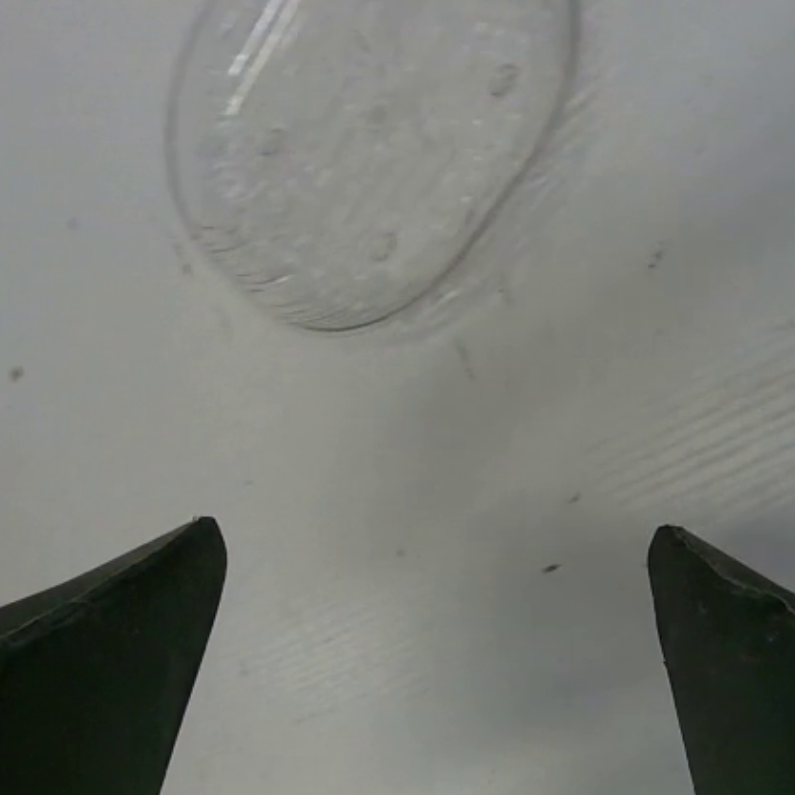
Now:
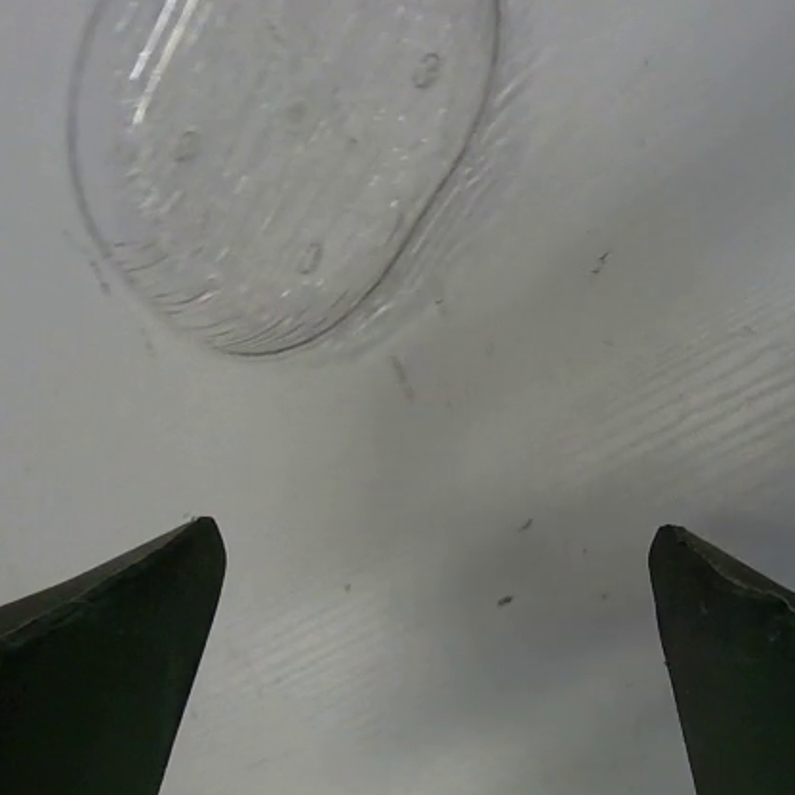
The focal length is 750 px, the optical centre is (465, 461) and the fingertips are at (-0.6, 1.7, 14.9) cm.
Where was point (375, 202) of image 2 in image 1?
[448, 197]
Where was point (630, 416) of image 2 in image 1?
[675, 402]
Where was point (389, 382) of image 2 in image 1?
[452, 363]
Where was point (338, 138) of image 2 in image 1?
[416, 138]
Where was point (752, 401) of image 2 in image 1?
[791, 391]
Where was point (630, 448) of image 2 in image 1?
[673, 433]
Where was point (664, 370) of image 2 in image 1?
[710, 360]
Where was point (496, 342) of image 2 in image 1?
[554, 329]
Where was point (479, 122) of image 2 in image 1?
[550, 128]
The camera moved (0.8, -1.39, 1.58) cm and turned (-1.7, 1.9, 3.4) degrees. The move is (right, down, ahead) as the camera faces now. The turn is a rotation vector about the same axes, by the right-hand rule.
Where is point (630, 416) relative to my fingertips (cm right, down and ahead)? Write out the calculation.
In image 1: (675, 402)
Lens distortion: small
Corrected for the turn = (675, 402) rotated by (1.7, -1.9, -3.4) degrees = (645, 369)
Parallax in y = 369 - 416 = -47 px
Pixels from centre = 369 - 461 = -92 px
Depth = (focal length × move down - pixels from centre × move ahead) / parallax = (750 × (-1.39) - (-92) × 1.58) / (-47) = (-1042.5 - (-145.36)) / (-47) = -897.14 / (-47) = 19.1 cm
Right of the camera = (x - centre x) × depth / focal length = (630 - 465) × 19.1 / 750 = 4.2 cm
Down from the camera = (y - centre y) × depth / focal length = (416 - 461) × 19.1 / 750 = -1.1 cm
Offset = (right, down, depth) - fingertips = (4.2, -1.1, 19.1) - (-0.6, 1.7, 14.9) = (4.8, -2.8, 4.2) cm
If I closed now, would that point be between the fingertips? no
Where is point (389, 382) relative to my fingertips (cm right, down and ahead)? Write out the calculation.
In image 1: (452, 363)
Lens distortion: small
Corrected for the turn = (452, 363) rotated by (1.7, -1.9, -3.4) degrees = (421, 342)
Parallax in y = 342 - 382 = -40 px
Pixels from centre = 342 - 461 = -119 px
Depth = (focal length × move down - pixels from centre × move ahead) / parallax = (750 × (-1.39) - (-119) × 1.58) / (-40) = (-1042.5 - (-188.02)) / (-40) = -854.48 / (-40) = 21.4 cm
Right of the camera = (x - centre x) × depth / focal length = (389 - 465) × 21.4 / 750 = -2.2 cm
Down from the camera = (y - centre y) × depth / focal length = (382 - 461) × 21.4 / 750 = -2.3 cm
Offset = (right, down, depth) - fingertips = (-2.2, -2.3, 21.4) - (-0.6, 1.7, 14.9) = (-1.6, -4.0, 6.5) cm
If I closed now, would that point be between the fingertips? no
